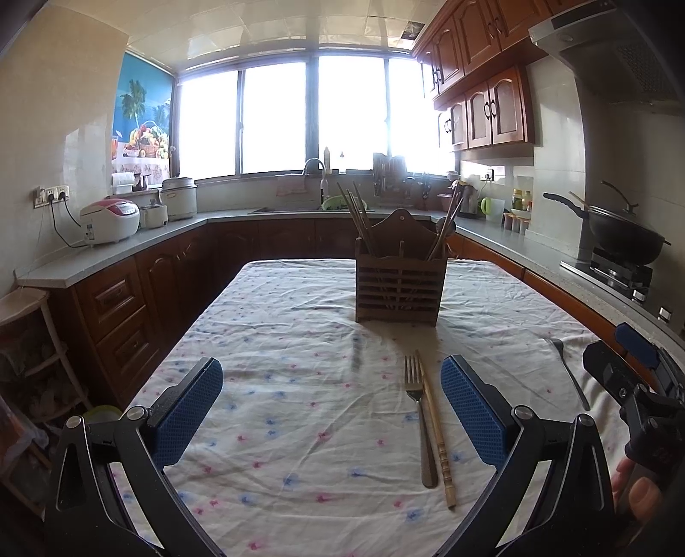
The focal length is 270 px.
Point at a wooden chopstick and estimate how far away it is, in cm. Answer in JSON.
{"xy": [450, 494], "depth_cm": 15.0}
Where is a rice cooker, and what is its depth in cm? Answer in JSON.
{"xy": [112, 219], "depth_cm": 89.2}
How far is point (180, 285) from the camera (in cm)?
128.8
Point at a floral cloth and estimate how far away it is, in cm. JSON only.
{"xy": [300, 461], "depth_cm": 19.8}
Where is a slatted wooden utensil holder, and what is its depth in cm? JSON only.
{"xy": [398, 287], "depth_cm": 41.3}
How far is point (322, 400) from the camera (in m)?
0.273
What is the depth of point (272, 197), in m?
2.039
